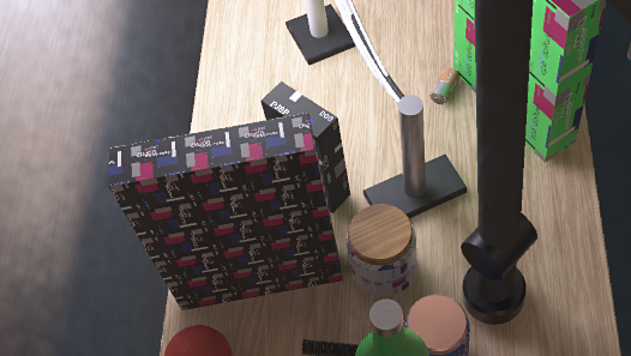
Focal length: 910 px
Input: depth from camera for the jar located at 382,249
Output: The z-distance from the camera to the jar located at 382,249 is 108.1 cm.
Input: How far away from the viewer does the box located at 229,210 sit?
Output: The z-distance from the camera to the box located at 229,210 is 99.5 cm.
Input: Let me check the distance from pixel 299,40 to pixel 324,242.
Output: The distance of pixel 299,40 from pixel 324,242 is about 41.3 cm.
